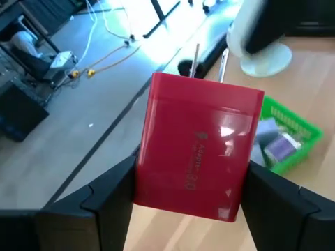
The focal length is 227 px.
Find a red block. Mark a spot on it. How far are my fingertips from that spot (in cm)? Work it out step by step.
Where the fingertips would meet: at (184, 167), depth ≈ 11.0 cm
Red block: at (193, 147), depth ≈ 9.1 cm
Ahead = object depth - fingertip depth = 9.1 - 11.0 = -1.9 cm
Right of the fingertips ≈ 0.2 cm
Down from the fingertips ≈ -1.1 cm
Straight-line distance = sqrt(ahead^2 + right^2 + down^2) = sqrt((-1.9)^2 + 0.2^2 + (-1.1)^2) = 2.2 cm
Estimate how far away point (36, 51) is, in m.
3.022
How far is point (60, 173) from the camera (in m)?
1.928
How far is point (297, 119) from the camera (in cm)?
32.5
